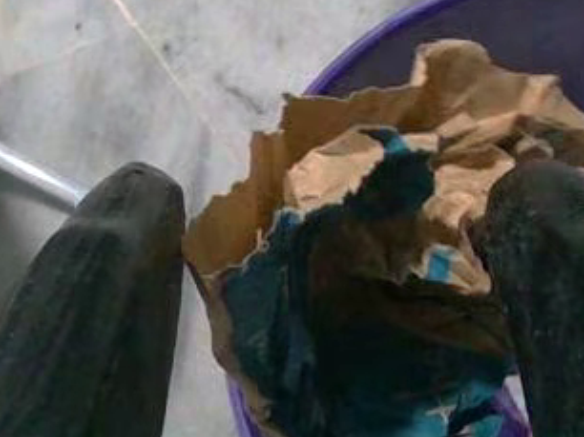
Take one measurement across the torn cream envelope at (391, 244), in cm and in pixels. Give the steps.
Real size: about 4.7 cm
Edges: (272, 134), (506, 351)
Size in the image = sqrt((506 - 272)^2 + (351 - 134)^2) = 319 px
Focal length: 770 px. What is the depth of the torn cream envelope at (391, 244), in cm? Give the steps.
Depth = focal length * real size / size in the image = 770 * 4.7 / 319 = 11.3 cm
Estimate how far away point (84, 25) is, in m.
0.855
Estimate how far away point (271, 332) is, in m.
0.100
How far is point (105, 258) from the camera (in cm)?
7.3
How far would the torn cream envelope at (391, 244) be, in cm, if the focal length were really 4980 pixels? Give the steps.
Depth = focal length * real size / size in the image = 4980 * 4.7 / 319 = 73.4 cm
